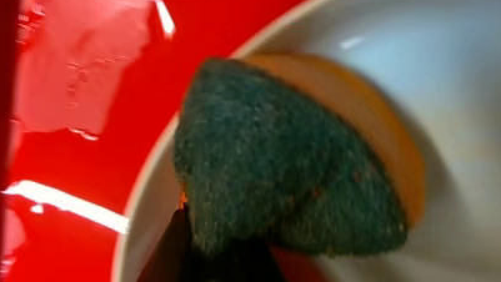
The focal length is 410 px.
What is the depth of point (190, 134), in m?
0.078
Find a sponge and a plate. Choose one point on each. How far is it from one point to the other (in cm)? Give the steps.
Sponge: pixel (299, 161), depth ~ 7.9 cm
Plate: pixel (471, 25), depth ~ 8.6 cm
Difference in the image plane ~ 4.8 cm
Depth difference = 8.6 - 7.9 = 0.7 cm
Straight-line distance = sqrt(difference in the image plane**2 + depth difference**2) = sqrt(4.8**2 + 0.7**2) = 4.9 cm
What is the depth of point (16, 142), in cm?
12.7
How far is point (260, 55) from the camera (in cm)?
9.5
